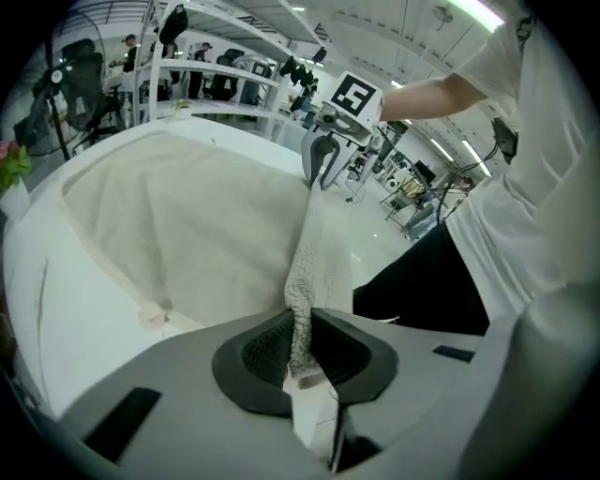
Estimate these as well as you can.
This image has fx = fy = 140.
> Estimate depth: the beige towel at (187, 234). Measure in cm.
13.7 centimetres.
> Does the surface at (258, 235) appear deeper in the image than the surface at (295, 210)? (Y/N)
N.
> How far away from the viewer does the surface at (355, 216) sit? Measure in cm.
191.8 centimetres.
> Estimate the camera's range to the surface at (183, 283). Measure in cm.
10.7 centimetres.
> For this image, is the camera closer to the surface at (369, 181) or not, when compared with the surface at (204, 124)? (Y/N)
N.
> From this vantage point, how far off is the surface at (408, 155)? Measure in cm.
370.2 centimetres.
